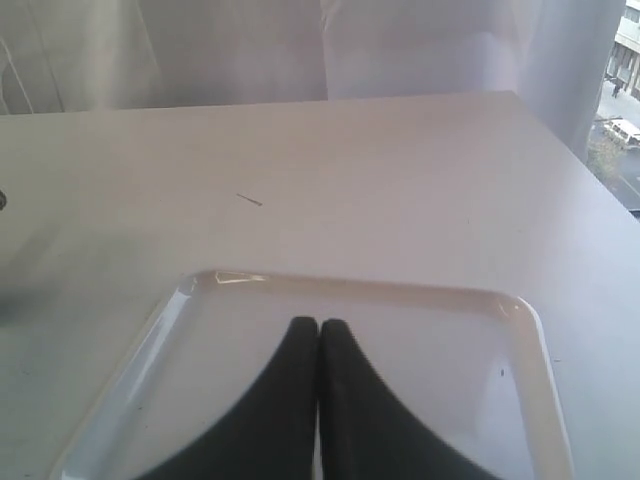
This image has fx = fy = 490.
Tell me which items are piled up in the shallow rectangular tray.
None are visible; the tray looks empty.

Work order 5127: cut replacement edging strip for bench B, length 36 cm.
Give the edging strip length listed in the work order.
36 cm

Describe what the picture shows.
A dark, pointed gripper reaches over a shallow pale tray on a light-coloured table, with a whitish sheet behind it and a glimpse of the outdoors at the right.

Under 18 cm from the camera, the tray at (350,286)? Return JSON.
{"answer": false}

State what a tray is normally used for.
Holding or carrying items.

